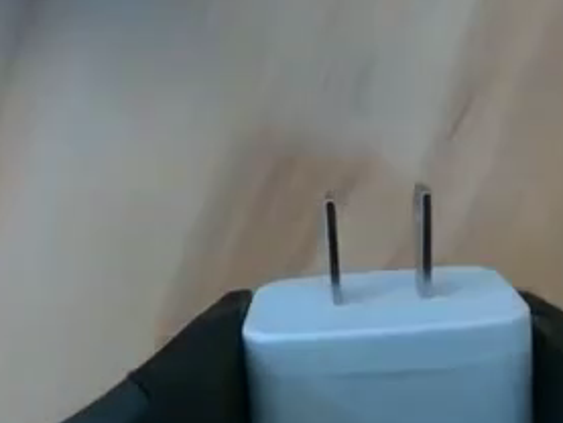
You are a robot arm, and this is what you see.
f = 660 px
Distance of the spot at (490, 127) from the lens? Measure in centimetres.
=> 14.2
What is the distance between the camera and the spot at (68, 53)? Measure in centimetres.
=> 15.2
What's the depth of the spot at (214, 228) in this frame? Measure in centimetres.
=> 14.8
